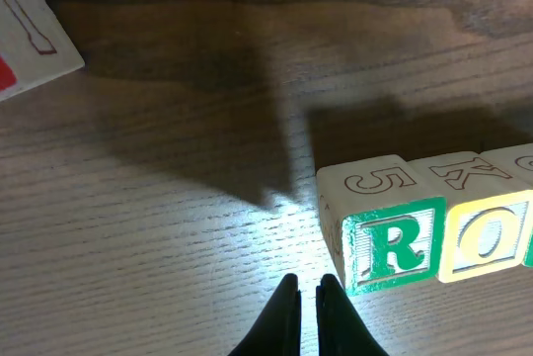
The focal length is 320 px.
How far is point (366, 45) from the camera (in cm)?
9.5
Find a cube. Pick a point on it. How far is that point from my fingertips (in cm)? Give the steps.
Where the fingertips would meet: pixel (303, 292), depth: about 9.5 cm
Cube: pixel (381, 207), depth: about 8.4 cm
Forward = object depth - fingertip depth = 8.4 - 9.5 = -1.1 cm
Right of the fingertips: about 2.1 cm
Down from the fingertips: about -2.6 cm
Straight-line distance = sqrt(forward^2 + right^2 + down^2) = sqrt((-1.1)^2 + 2.1^2 + (-2.6)^2) = 3.5 cm
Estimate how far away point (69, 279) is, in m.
0.110
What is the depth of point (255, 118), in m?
0.098
